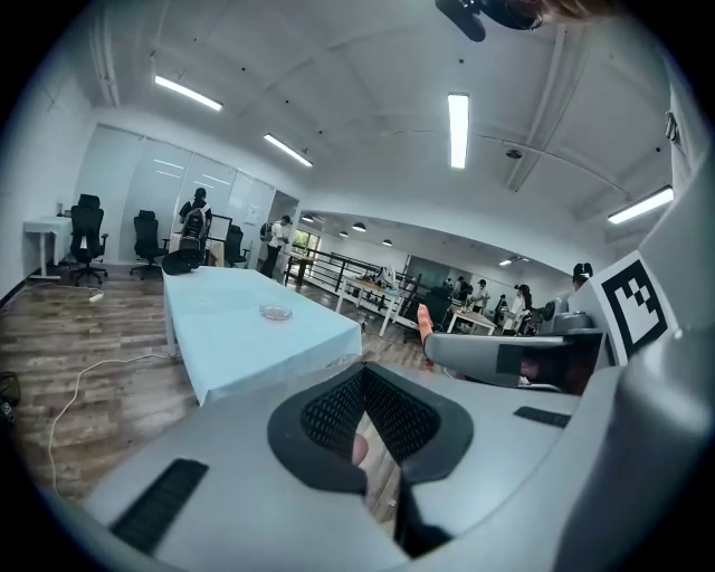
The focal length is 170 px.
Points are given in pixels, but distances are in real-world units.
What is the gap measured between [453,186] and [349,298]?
3.422 meters

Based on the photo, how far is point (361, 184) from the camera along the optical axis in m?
3.813

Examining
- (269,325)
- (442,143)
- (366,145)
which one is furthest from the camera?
(366,145)

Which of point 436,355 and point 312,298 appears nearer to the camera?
point 436,355

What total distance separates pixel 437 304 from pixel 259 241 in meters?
4.361

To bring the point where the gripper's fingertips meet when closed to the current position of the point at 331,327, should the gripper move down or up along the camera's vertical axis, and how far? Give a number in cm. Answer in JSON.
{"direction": "down", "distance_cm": 17.0}

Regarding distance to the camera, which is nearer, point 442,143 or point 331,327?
point 331,327

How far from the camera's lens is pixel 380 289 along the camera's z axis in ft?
8.685

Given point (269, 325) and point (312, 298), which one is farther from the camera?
point (312, 298)

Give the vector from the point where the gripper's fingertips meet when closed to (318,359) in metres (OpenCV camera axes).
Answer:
(-0.180, 0.272, 0.567)

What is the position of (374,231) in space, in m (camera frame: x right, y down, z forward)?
(0.501, -1.665, 5.264)

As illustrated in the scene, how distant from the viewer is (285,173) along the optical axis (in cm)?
382.6

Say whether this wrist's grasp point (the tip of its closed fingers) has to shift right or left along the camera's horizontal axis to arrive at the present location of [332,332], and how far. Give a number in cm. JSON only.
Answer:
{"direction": "left", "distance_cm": 13.5}

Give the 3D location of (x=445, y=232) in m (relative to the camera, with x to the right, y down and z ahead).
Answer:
(1.706, -1.007, 3.064)

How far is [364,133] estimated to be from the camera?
2.759 metres

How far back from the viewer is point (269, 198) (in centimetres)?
375.0

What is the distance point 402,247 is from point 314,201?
9.772 ft

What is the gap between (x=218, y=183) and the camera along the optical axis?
2.570 meters

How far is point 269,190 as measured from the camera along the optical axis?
3668 millimetres

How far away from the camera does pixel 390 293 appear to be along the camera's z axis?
2.535 metres

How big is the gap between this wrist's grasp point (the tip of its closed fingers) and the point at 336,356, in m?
0.810

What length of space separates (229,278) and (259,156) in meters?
3.876

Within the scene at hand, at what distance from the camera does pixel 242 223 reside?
337.3cm

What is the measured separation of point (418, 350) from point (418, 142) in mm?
3855

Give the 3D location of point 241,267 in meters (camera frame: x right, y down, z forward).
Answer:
(-2.912, -0.397, 3.689)

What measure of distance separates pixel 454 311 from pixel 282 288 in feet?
9.008

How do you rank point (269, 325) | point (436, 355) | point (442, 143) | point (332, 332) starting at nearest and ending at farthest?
point (436, 355) < point (269, 325) < point (332, 332) < point (442, 143)
